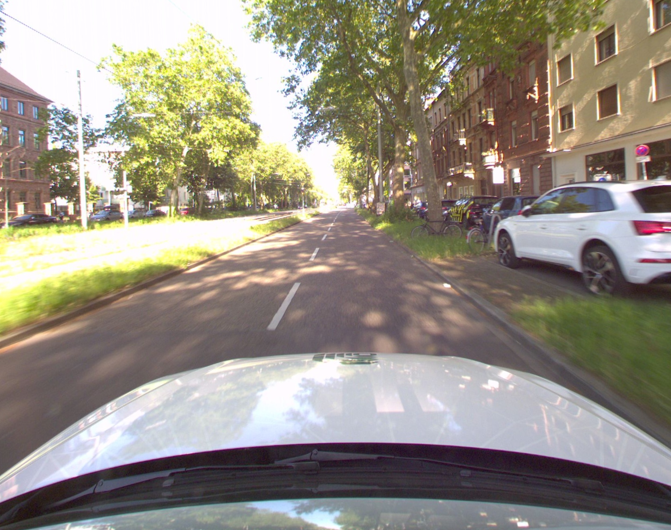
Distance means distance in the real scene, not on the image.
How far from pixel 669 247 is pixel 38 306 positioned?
313 inches

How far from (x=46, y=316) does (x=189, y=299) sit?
1.88m

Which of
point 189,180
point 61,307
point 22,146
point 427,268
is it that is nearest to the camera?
point 61,307

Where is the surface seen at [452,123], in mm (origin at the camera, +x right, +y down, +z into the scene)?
(14386, -17122, 46012)

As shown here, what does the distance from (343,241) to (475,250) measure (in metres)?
6.70

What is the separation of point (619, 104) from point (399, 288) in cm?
1846

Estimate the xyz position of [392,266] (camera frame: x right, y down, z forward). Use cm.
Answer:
(138, 1, 946)

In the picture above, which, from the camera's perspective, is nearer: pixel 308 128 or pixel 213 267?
pixel 213 267

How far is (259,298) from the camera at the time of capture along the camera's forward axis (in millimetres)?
6716

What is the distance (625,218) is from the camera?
16.1ft

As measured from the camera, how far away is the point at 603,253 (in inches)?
207

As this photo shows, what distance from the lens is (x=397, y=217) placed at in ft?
73.9

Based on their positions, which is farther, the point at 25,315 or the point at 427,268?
the point at 427,268

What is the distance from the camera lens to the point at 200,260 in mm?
10558

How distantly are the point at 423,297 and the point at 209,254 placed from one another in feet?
23.5

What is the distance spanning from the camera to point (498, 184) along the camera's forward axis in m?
33.8

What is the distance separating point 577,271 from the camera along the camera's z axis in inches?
232

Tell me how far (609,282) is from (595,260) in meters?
0.49

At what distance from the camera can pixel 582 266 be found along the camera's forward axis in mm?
5744

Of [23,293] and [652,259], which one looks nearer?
[652,259]

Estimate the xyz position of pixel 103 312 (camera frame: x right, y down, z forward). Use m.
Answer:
(-3.42, 0.66, 6.00)

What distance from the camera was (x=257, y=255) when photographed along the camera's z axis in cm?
1232

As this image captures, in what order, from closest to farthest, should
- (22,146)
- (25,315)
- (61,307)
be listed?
(25,315), (61,307), (22,146)
